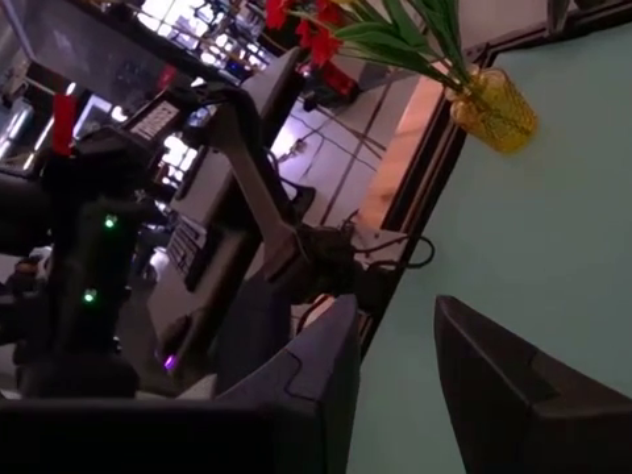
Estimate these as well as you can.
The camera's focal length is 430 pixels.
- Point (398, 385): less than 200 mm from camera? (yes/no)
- No.
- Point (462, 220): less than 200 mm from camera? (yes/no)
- No.
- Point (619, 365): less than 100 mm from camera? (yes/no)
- No.
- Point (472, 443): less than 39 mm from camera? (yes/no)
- No.
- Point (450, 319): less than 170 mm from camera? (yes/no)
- Yes.
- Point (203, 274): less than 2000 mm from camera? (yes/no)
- Yes.
